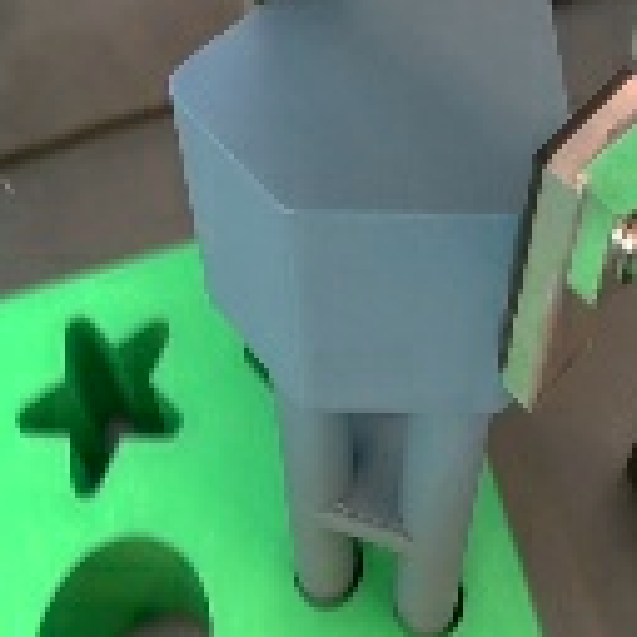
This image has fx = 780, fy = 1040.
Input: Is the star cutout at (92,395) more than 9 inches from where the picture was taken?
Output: yes
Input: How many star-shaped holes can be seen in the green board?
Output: There is one star-shaped hole.
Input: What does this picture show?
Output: It shows a blue-grey angular object with two prongs above a bright green board that has shaped cutouts.
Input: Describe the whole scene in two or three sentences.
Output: A blue-grey angular body with two rounded prongs is seen from above, over a bright green board with shaped holes cut into it. The board rests on a brownish-grey surface. On the right edge is part of another object with a pale, light-green side and a bright green piece.
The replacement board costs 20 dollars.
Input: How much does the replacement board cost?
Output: 20 dollars
